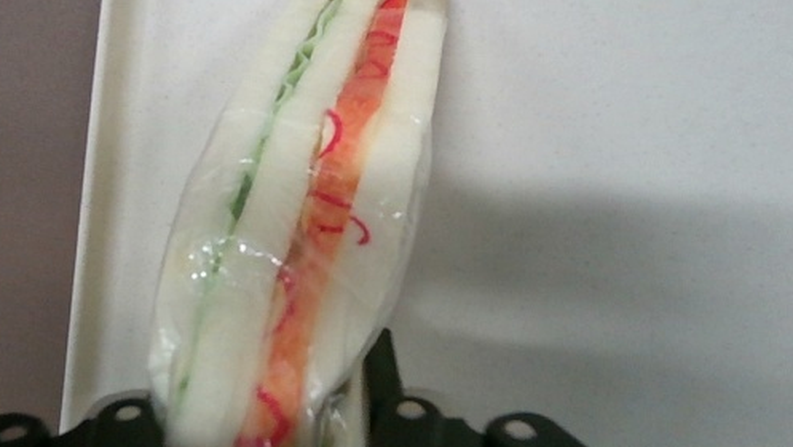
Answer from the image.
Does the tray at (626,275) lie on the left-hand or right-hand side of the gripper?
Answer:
It's right for the tray at (626,275).
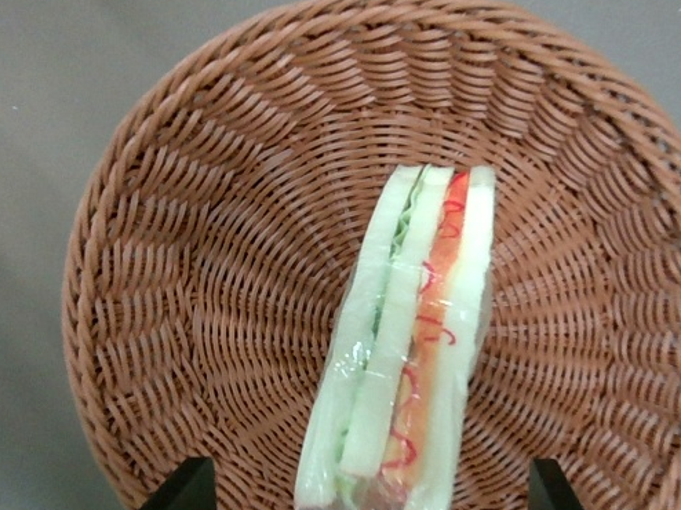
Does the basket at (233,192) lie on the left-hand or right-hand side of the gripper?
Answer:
It's left for the basket at (233,192).
